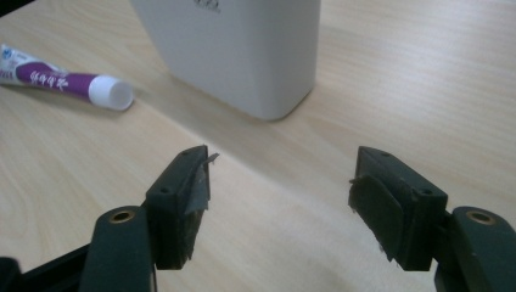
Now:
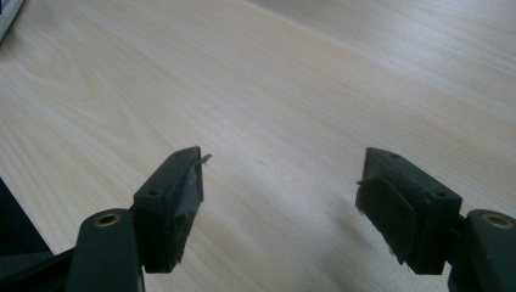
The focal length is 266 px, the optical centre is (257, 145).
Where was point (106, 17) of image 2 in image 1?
[70, 157]
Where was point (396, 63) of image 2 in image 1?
[337, 220]
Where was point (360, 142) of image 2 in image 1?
out of view
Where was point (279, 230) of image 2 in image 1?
out of view
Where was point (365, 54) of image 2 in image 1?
[308, 207]
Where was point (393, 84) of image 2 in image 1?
[333, 248]
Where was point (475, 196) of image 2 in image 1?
out of view
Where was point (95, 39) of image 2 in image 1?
[56, 184]
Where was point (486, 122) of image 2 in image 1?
out of view
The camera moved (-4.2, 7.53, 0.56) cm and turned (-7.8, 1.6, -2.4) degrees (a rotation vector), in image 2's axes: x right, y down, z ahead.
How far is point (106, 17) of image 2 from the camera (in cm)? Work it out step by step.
In image 1: (70, 157)
Lens distortion: small
Without the rotation = (70, 157) rotated by (7.8, -1.6, 2.4) degrees = (58, 112)
Disparity in y = 112 - 17 = 95 px
Pixels from centre = 112 - 145 = -33 px
Depth = (focal length × move down - pixels from centre × move ahead) / disparity = (266 × 7.53 - (-33) × 0.56) / 95 = (2002.98 - (-18.48)) / 95 = 2021.46 / 95 = 21.3 cm
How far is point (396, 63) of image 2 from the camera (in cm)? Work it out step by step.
In image 1: (337, 220)
Lens distortion: small
Without the rotation = (337, 220) rotated by (7.8, -1.6, 2.4) degrees = (324, 185)
Disparity in y = 185 - 63 = 122 px
Pixels from centre = 185 - 145 = 40 px
Depth = (focal length × move down - pixels from centre × move ahead) / disparity = (266 × 7.53 - 40 × 0.56) / 122 = (2002.98 - 22.4) / 122 = 1980.58 / 122 = 16.2 cm
